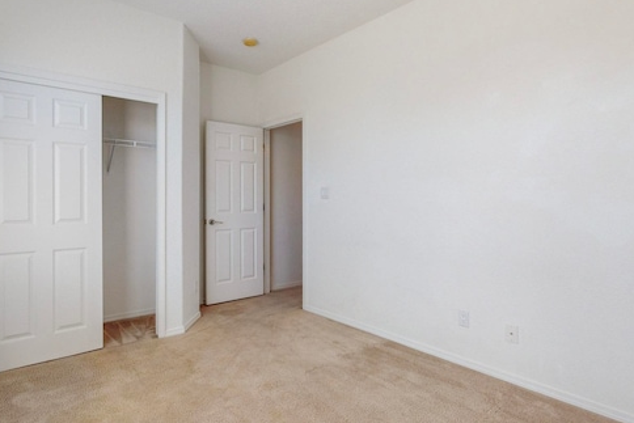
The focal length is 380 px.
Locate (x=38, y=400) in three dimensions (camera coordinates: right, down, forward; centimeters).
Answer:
(-165, 112, 211)

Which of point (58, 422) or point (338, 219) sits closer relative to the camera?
point (58, 422)

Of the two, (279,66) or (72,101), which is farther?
(279,66)

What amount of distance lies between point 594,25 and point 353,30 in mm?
1854

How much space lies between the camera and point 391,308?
10.8 feet

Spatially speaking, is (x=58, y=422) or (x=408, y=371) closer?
(x=58, y=422)

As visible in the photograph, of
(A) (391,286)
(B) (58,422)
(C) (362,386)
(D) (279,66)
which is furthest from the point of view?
(D) (279,66)

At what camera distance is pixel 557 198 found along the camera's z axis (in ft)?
7.83

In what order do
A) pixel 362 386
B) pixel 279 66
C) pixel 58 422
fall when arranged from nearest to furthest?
pixel 58 422 < pixel 362 386 < pixel 279 66

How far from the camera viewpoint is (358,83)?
136 inches

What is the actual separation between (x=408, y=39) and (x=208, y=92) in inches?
89.0

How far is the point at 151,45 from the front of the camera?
3.04 m

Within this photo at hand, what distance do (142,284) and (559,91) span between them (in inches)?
149

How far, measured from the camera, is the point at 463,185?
280 centimetres

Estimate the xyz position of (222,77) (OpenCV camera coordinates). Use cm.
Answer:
(-112, -157, 428)

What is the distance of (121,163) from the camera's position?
3468 millimetres

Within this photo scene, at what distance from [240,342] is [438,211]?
1.90m

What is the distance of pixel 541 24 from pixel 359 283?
234 centimetres

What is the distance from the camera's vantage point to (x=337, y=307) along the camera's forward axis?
374 cm

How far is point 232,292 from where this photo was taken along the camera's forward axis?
4316mm

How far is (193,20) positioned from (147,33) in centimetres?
41

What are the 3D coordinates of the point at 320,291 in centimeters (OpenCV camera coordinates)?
(2, 81, 389)

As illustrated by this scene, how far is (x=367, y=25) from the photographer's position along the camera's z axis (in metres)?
3.37
